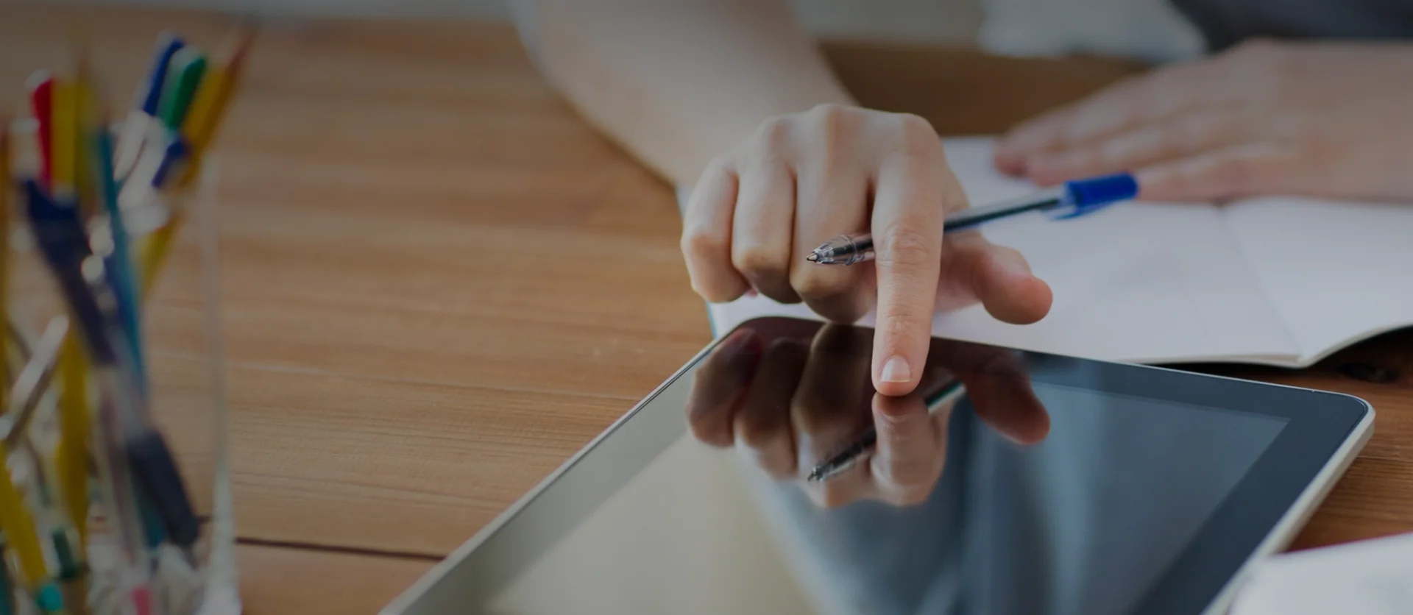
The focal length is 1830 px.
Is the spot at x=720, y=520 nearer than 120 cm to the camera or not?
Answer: Yes.
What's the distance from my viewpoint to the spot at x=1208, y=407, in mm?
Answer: 696 mm.
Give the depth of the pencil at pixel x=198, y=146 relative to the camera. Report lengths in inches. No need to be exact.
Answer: 21 in.
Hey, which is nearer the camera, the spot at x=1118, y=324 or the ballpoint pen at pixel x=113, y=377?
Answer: The ballpoint pen at pixel x=113, y=377.
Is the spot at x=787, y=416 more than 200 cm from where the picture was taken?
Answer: No.
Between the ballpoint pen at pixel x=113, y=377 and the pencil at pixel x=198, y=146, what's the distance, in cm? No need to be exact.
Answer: 7 cm.
